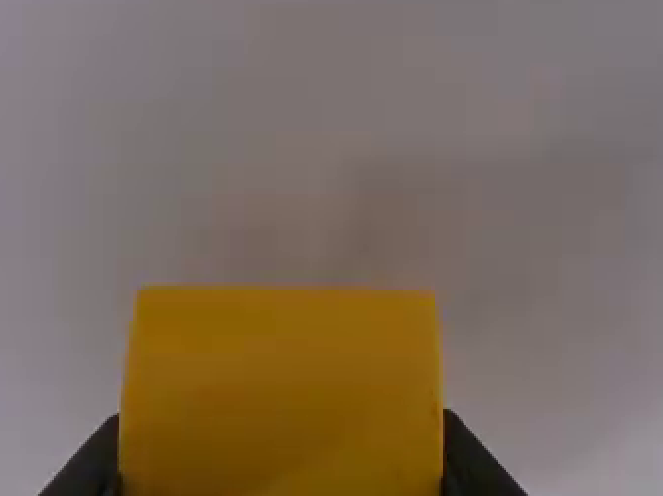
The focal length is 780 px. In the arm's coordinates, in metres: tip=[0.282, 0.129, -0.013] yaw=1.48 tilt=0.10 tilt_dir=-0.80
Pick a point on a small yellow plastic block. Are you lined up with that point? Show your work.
Small yellow plastic block: at (282, 379)
Spot straight below the gripper: (284, 457)
Error right in the picture ≈ 0.001 m
Error up in the picture ≈ 0.022 m
Picture right, in the arm's axes = (cos(yaw), sin(yaw)) = (cos(1.48), sin(1.48)) = (0.091, 0.996)
Picture up, in the arm's axes = (-sin(yaw), cos(yaw)) = (-0.996, 0.091)
Move = error right × picture right + error up × picture up = 0.001 × (0.091, 0.996) + 0.022 × (-0.996, 0.091) = (-0.022, 0.003) m
Goal = tip + move = (0.282, 0.129) + (-0.022, 0.003) = (0.260, 0.132) m
Length of the move = √((-0.022)² + 0.003²) = 0.022 m
Lined up (within 0.02 m)? 0.022 ≥ 0.02, so no
